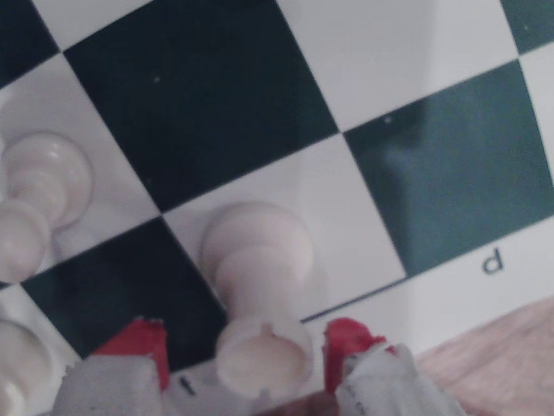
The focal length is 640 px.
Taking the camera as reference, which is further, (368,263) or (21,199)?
(368,263)

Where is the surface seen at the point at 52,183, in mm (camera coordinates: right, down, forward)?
(-38, -4, 100)

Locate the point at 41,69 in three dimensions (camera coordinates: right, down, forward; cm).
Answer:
(-4.0, -2.4, 9.9)

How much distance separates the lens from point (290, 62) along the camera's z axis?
0.103 metres

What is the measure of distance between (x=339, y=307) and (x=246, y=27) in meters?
0.062

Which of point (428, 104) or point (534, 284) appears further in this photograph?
point (534, 284)

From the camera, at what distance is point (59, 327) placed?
0.128 m

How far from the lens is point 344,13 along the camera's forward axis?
9.9 cm

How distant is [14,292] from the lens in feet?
0.403

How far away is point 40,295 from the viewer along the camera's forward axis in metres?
0.124

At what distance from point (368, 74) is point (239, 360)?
0.052 meters

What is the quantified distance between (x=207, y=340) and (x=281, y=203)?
0.037 meters

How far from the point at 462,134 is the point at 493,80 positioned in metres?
0.012

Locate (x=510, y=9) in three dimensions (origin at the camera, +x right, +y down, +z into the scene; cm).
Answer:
(4.2, -3.5, 10.0)

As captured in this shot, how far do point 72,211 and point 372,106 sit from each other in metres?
0.056

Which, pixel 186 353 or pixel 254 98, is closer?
pixel 254 98

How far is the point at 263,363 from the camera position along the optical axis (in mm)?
92

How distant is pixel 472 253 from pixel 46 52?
0.302 ft

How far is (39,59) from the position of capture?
0.323ft

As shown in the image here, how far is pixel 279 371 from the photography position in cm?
9.3

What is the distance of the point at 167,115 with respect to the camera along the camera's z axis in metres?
0.106
